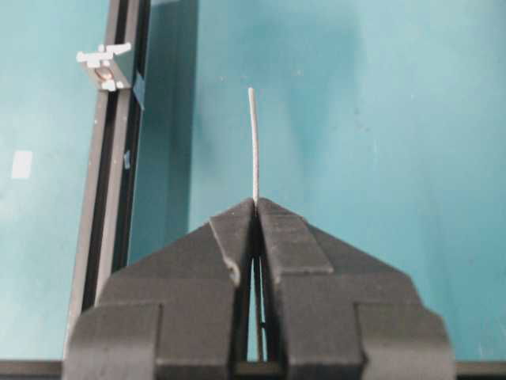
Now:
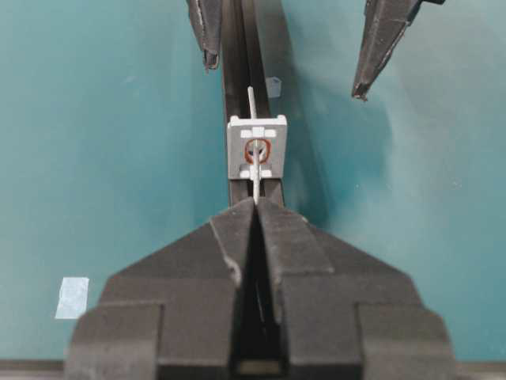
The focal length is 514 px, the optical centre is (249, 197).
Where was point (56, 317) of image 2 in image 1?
[12, 176]
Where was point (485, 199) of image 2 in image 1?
[316, 88]
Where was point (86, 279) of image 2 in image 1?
[30, 154]
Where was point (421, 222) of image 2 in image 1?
[259, 108]
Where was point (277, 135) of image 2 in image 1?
[110, 65]
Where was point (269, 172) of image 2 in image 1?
[120, 85]
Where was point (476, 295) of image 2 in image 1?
[280, 162]
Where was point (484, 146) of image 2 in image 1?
[332, 41]
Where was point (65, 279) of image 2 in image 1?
[17, 153]
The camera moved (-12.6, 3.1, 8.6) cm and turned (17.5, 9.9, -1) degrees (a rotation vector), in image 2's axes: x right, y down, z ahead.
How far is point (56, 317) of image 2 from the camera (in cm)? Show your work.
Match in image 1: (12, 176)
Lens distortion: small
Without the rotation = (12, 176) rotated by (-17.5, -9.9, 1) degrees = (-119, 337)
Shift in x = -119 − 56 = -175 px
Pixels from centre = -119 − 249 = -368 px
Depth = (focal length × move right − pixels from centre × move ahead) ÷ shift = (514 × (-12.6) − (-368) × 8.6) ÷ (-175) = (-6476.4 − (-3164.8)) ÷ (-175) = -3311.6 ÷ (-175) = 18.9 cm
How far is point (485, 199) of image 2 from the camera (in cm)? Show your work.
Match in image 1: (316, 88)
Lens distortion: small
Without the rotation = (316, 88) rotated by (-17.5, -9.9, 1) degrees = (226, 248)
Shift in x = 226 − 485 = -259 px
Pixels from centre = 226 − 249 = -23 px
Depth = (focal length × move right − pixels from centre × move ahead) ÷ shift = (514 × (-12.6) − (-23) × 8.6) ÷ (-259) = (-6476.4 − (-197.8)) ÷ (-259) = -6278.6 ÷ (-259) = 24.2 cm
